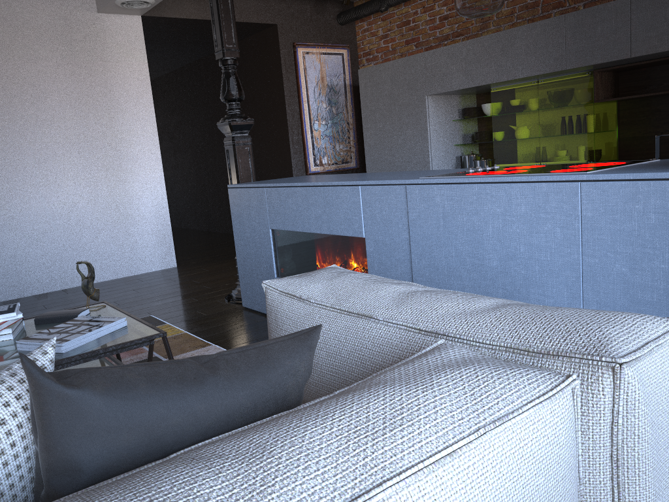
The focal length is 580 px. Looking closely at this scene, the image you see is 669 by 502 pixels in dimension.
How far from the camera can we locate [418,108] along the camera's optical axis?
214 inches

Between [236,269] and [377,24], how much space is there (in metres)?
3.37

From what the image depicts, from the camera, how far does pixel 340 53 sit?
6796mm

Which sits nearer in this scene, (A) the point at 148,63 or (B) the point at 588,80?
(B) the point at 588,80

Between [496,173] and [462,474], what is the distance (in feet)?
5.78

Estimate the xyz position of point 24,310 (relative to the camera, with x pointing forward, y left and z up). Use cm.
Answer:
(454, 243, -43)

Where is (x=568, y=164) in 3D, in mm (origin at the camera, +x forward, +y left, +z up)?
(2419, -975, 377)

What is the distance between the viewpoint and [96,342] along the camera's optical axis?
203 centimetres

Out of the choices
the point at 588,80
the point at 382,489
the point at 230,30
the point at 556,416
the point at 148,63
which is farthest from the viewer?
the point at 148,63

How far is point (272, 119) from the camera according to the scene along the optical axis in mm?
6755

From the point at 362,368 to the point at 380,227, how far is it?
1516 mm

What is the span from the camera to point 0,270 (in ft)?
16.1

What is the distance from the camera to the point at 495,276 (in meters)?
2.19

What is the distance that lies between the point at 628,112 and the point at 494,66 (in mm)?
1124

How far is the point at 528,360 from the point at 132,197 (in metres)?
5.16

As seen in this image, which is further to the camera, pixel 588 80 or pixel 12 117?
pixel 12 117

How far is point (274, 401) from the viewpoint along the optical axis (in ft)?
2.86

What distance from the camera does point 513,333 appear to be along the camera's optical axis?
1.01 metres

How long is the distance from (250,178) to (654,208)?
2900mm

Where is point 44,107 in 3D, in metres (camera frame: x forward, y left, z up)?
(5.02, 2.52, 1.28)

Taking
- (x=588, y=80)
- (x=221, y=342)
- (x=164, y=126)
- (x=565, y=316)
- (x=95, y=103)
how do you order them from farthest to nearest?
(x=164, y=126)
(x=95, y=103)
(x=588, y=80)
(x=221, y=342)
(x=565, y=316)

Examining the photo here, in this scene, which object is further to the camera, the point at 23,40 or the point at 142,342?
the point at 23,40

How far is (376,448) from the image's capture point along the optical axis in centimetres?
66
